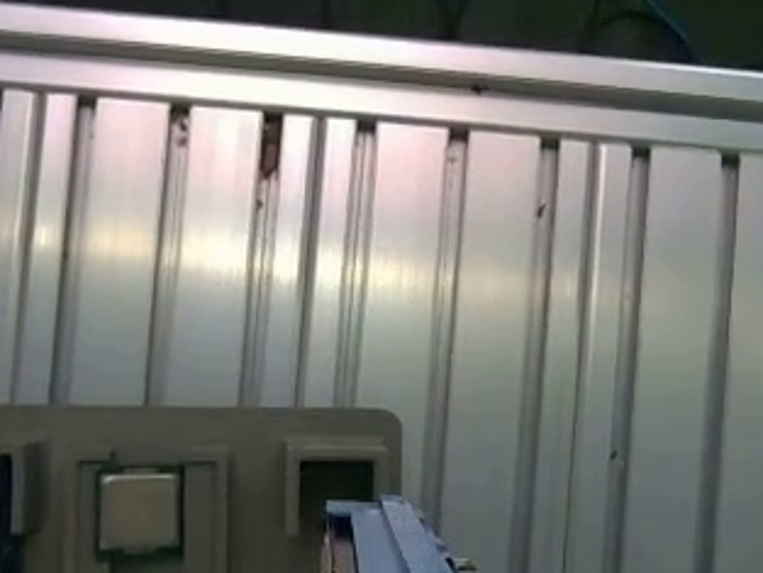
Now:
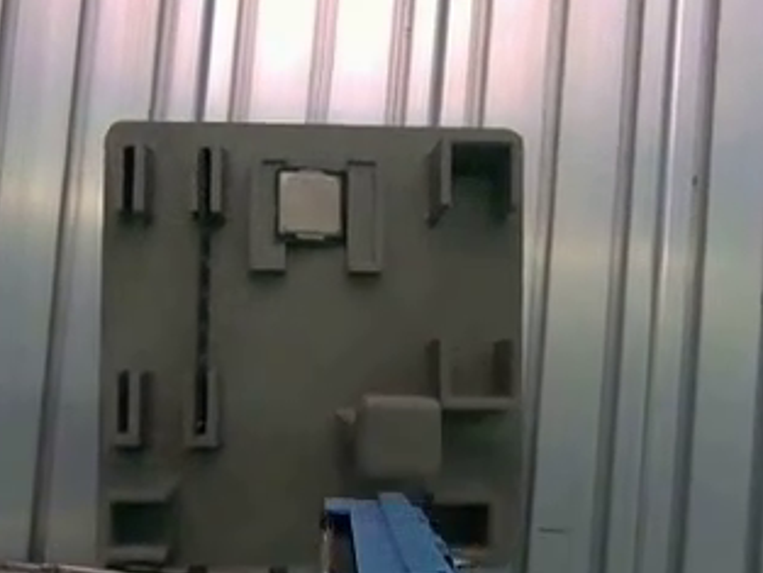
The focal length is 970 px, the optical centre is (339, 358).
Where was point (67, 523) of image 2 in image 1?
out of view
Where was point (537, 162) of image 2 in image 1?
[421, 437]
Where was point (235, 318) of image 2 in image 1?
out of view
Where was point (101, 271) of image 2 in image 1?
out of view
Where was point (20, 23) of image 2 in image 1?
out of view
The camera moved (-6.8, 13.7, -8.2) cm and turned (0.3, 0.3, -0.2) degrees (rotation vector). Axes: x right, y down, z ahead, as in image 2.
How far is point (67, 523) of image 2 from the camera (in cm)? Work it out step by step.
In image 1: out of view, so can't triangulate
Depth ≈ 47.2 cm
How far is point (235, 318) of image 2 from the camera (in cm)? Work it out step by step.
In image 1: out of view, so can't triangulate
Depth ≈ 47.2 cm
